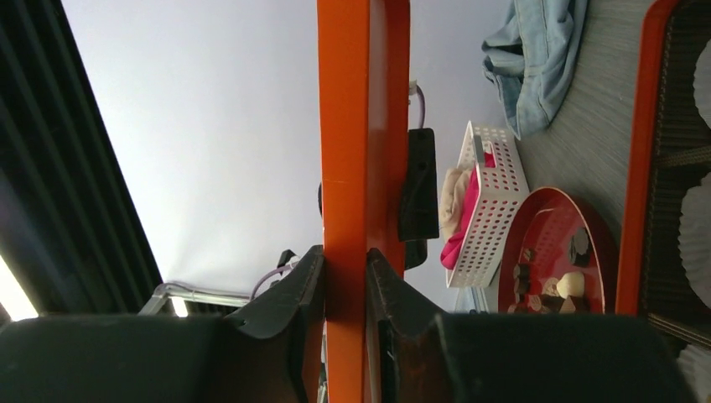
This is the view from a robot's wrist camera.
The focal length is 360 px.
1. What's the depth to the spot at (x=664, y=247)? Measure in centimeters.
24.0cm
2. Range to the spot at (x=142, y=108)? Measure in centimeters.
83.7cm
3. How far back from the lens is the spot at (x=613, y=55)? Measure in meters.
0.382m
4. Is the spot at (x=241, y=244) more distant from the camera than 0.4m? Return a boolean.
true
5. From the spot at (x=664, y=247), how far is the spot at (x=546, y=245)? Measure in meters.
0.262m
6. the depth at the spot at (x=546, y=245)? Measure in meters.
0.494m
